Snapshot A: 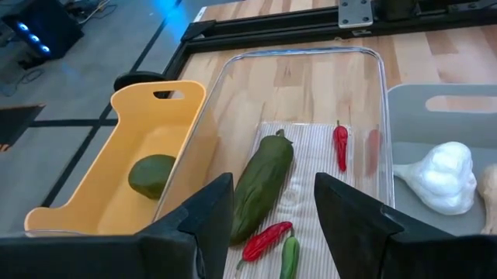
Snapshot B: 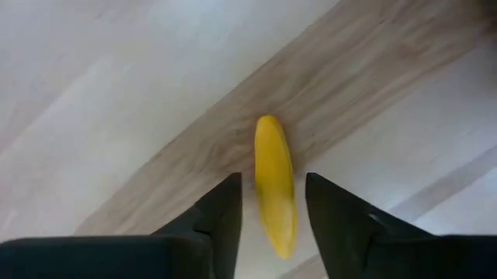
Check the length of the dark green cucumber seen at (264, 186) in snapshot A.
4.9 in
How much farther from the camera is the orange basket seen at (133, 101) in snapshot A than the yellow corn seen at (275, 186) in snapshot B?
9.3 in
